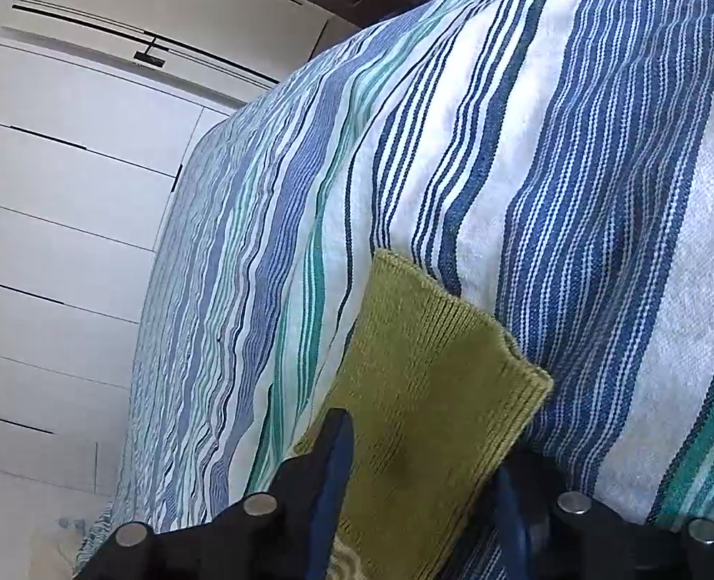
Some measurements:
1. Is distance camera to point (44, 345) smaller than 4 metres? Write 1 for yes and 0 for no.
1
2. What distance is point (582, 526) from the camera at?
The camera is 6.1 centimetres from point (582, 526).
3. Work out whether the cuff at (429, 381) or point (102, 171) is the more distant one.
Point (102, 171).
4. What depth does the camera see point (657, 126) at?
Looks like 7.4 centimetres.
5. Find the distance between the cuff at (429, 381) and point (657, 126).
It's about 8.2 centimetres.
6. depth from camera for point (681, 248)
6.4 centimetres, roughly.
